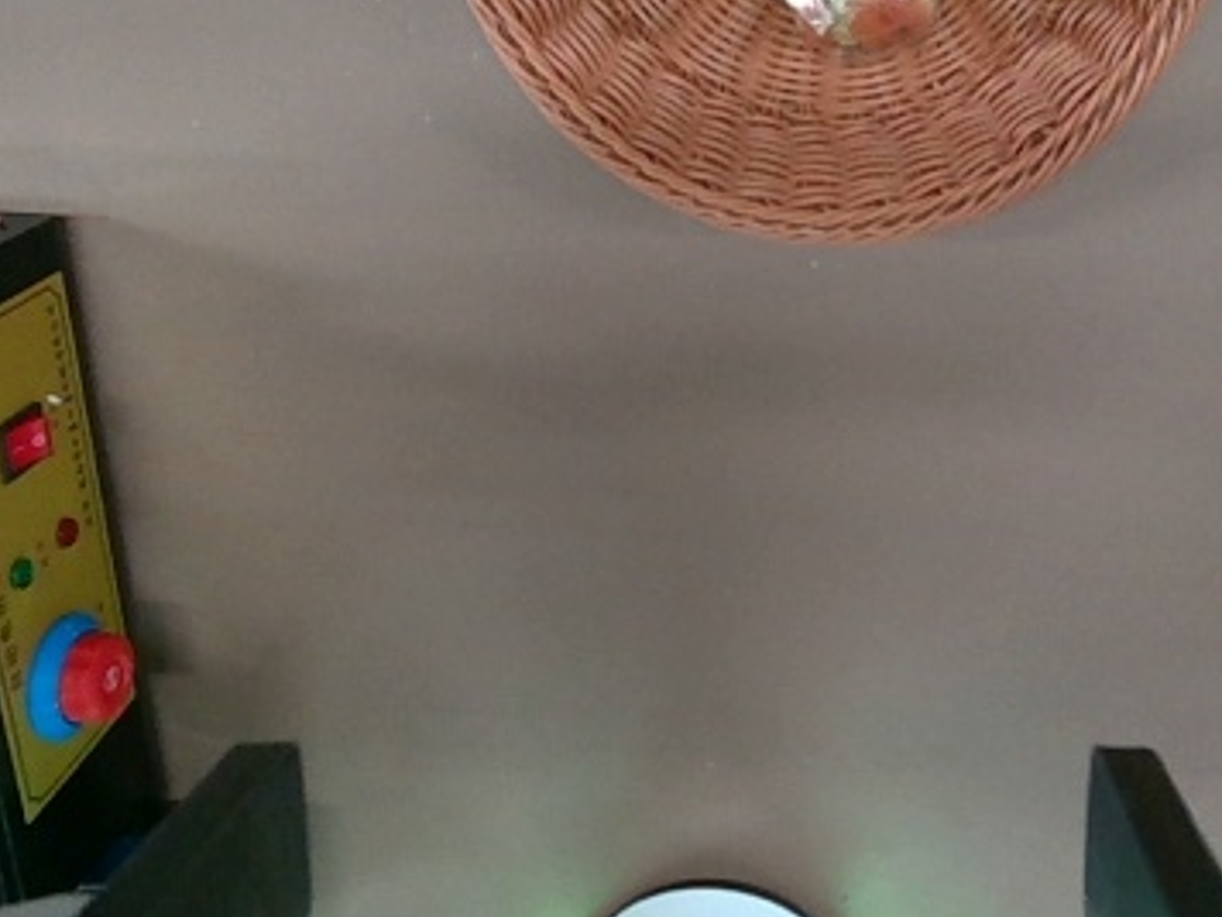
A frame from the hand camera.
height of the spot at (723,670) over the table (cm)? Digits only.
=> 0.0
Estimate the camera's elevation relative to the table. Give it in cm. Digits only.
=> 56.1
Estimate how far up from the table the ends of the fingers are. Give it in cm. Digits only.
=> 42.9
